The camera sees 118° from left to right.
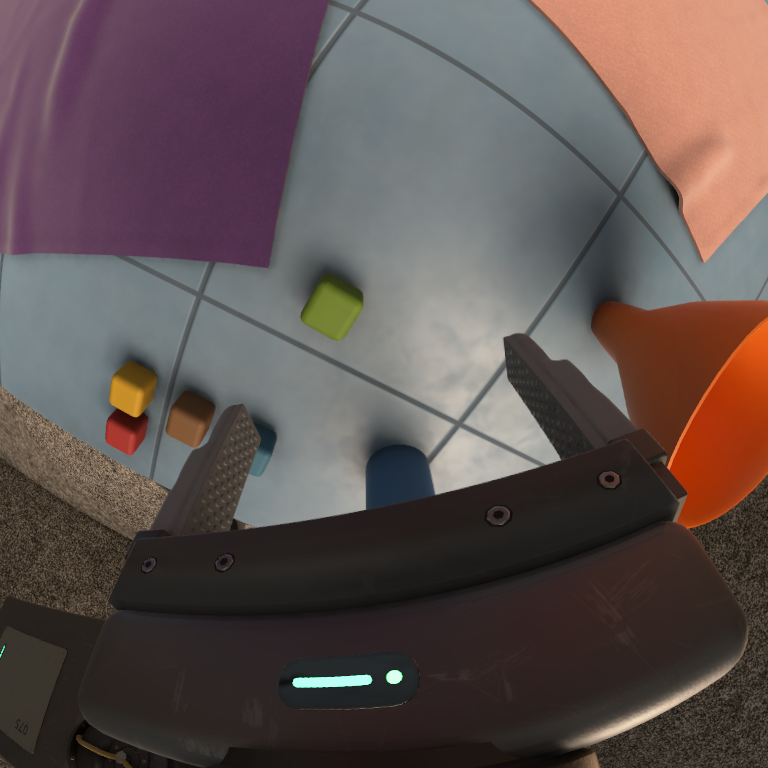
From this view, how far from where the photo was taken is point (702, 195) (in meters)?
0.218

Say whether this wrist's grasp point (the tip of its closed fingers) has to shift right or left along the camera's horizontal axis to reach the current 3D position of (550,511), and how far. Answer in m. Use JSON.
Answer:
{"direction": "right", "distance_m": 0.031}

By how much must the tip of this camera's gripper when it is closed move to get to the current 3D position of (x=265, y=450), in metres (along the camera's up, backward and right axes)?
(-0.051, -0.137, -0.092)

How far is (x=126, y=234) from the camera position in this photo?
8.83 inches

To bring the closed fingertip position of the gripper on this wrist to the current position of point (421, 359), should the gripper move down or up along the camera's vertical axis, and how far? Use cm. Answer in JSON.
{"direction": "up", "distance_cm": 2.2}

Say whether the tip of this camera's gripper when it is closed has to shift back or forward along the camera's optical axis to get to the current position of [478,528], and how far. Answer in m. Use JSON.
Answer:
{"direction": "back", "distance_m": 0.097}

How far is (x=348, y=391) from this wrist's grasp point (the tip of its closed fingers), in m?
0.152

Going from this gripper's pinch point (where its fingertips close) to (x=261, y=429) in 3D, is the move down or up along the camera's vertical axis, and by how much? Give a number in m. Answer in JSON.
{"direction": "down", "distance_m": 0.036}

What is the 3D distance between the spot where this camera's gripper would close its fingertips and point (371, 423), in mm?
169

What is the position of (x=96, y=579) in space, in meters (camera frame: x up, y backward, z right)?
(-0.905, -1.201, -1.331)

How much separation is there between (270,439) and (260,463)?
22 mm

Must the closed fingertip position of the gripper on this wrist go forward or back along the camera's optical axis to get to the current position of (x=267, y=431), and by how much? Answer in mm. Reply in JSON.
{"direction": "forward", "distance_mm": 156}

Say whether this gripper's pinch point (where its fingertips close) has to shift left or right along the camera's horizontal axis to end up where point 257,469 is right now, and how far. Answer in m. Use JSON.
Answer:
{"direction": "left", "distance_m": 0.102}

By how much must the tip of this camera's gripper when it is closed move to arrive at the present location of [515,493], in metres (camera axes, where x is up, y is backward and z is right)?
(-0.016, 0.093, 0.026)

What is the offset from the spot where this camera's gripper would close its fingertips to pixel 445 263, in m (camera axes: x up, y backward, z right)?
(0.089, -0.103, 0.048)

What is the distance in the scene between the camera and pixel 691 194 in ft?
0.701

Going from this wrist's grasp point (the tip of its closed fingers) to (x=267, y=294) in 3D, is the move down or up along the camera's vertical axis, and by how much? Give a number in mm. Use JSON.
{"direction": "up", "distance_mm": 69}

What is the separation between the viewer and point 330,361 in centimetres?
28.9
